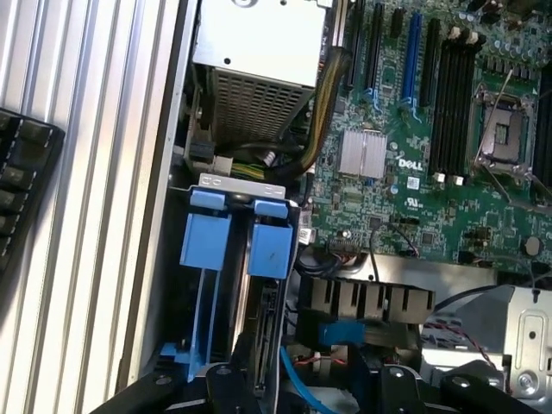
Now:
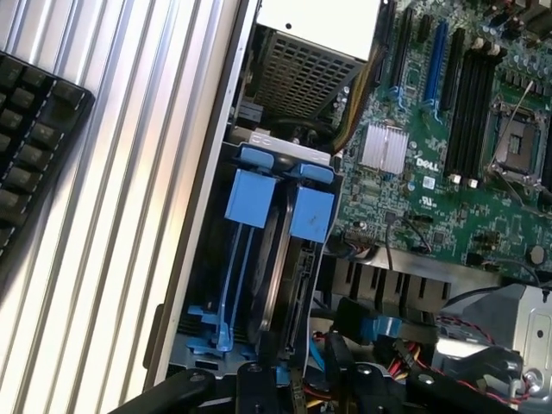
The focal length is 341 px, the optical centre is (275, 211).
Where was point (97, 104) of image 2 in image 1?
[69, 137]
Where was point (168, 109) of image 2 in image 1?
[140, 135]
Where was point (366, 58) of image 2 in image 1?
[312, 83]
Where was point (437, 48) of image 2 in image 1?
[412, 42]
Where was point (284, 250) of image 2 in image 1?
[245, 290]
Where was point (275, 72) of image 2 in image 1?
[229, 101]
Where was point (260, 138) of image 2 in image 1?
[209, 179]
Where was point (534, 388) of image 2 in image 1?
[529, 390]
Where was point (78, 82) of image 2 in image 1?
[46, 117]
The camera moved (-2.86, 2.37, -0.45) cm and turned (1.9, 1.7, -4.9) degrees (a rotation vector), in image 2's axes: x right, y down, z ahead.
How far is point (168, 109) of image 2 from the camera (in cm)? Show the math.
Match in image 1: (140, 135)
Lens distortion: small
Corrected for the turn = (140, 135) rotated by (-1.9, -1.7, 4.9) degrees = (136, 134)
Shift in x = 136 - 168 = -32 px
Pixels from centre = 136 - 275 = -139 px
Depth = (focal length * move right - pixels from centre * move ahead) / shift = (341 * (-2.86) - (-139) * (-0.45)) / (-32) = (-975.26 - 62.55) / (-32) = -1037.81 / (-32) = 32.4 cm
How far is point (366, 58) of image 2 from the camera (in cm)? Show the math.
Match in image 1: (312, 83)
Lens distortion: small
Corrected for the turn = (312, 83) rotated by (-1.9, -1.7, 4.9) degrees = (312, 99)
Shift in x = 312 - 366 = -54 px
Pixels from centre = 312 - 275 = 37 px
Depth = (focal length * move right - pixels from centre * move ahead) / shift = (341 * (-2.86) - 37 * (-0.45)) / (-54) = (-975.26 - (-16.65)) / (-54) = -958.61 / (-54) = 17.8 cm
